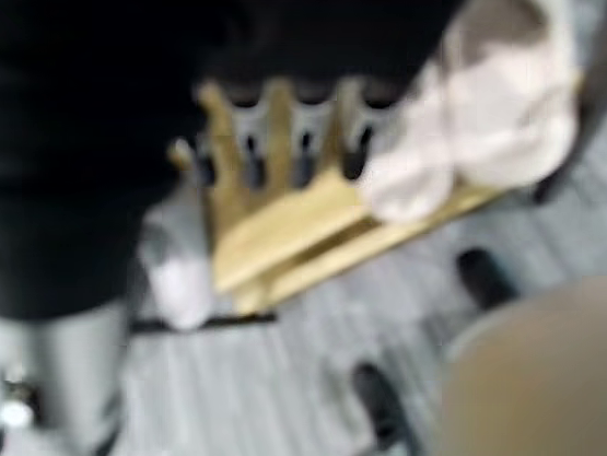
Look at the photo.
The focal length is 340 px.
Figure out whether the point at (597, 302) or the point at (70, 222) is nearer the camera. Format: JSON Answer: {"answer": "point at (70, 222)"}
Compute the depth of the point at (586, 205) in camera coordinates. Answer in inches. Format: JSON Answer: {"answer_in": 20.6}
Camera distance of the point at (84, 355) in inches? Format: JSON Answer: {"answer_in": 4.6}
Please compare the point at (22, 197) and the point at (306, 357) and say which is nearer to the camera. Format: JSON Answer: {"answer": "point at (22, 197)"}
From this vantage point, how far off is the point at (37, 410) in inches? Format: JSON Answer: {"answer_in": 5.0}
